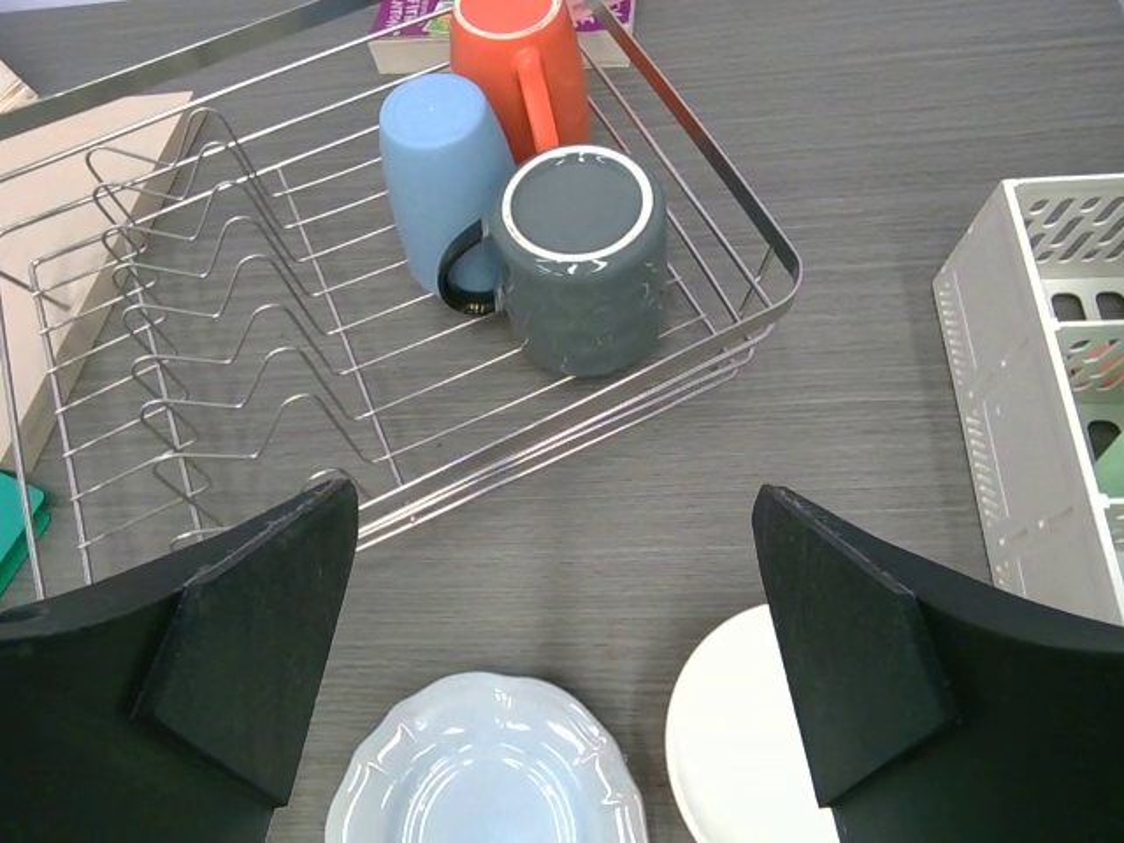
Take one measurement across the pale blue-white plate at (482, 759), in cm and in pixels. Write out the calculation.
Physical size ≈ 12.7 cm
Edge pixels: (353, 757), (622, 757)
Size in the image = 622 - 353 = 269 px
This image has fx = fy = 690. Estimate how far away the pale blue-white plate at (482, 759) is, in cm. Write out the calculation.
Distance from the camera = focal length × physical size / size in the image = 690 × 12.7 / 269 = 32.6 cm
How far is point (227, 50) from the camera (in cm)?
39.5
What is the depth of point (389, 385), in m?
0.425
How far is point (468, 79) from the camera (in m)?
0.331
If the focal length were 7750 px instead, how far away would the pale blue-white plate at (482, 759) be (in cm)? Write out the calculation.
Distance from the camera = focal length × physical size / size in the image = 7750 × 12.7 / 269 = 365.9 cm
